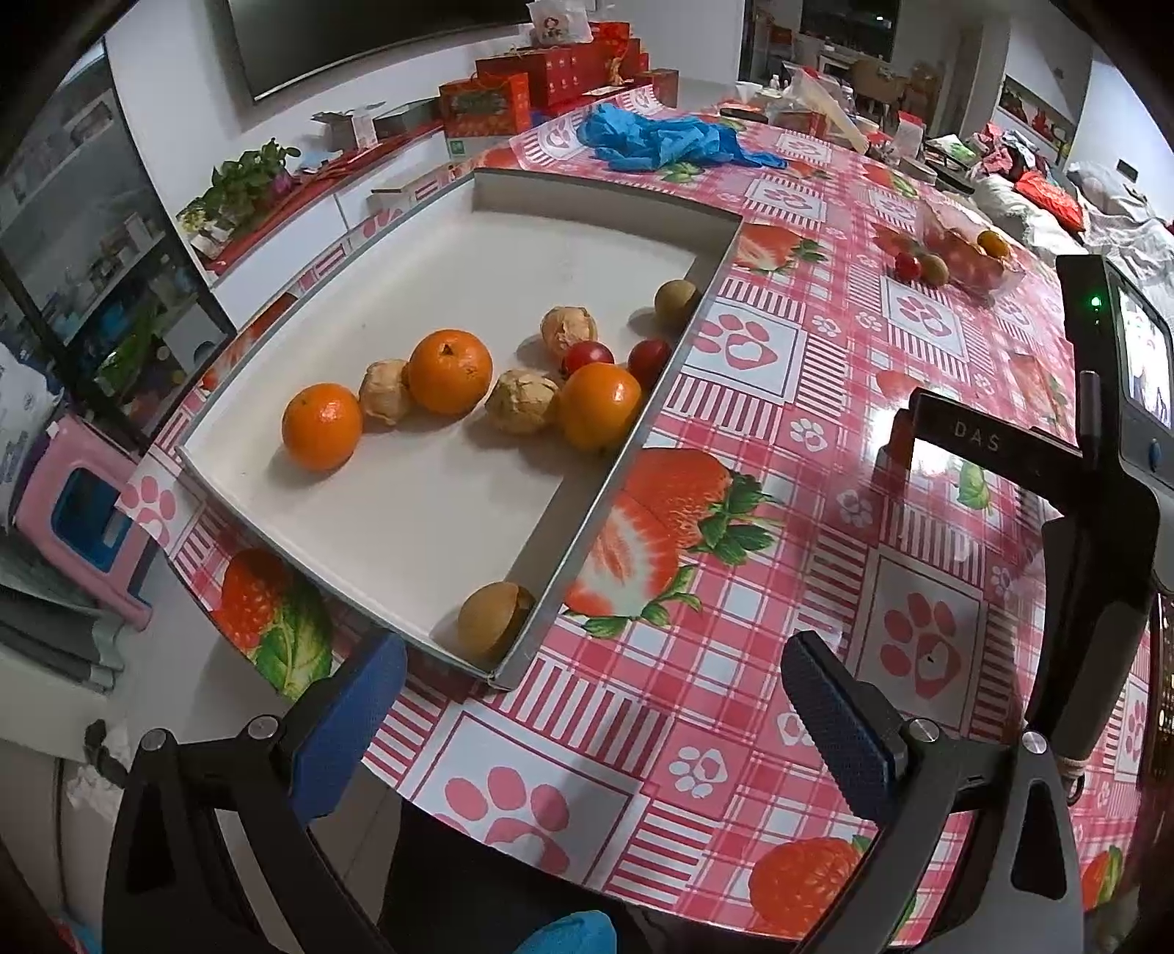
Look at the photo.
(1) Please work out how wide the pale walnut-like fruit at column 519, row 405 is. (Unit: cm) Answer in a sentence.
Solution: The pale walnut-like fruit at column 519, row 405 is roughly 2.6 centimetres across.
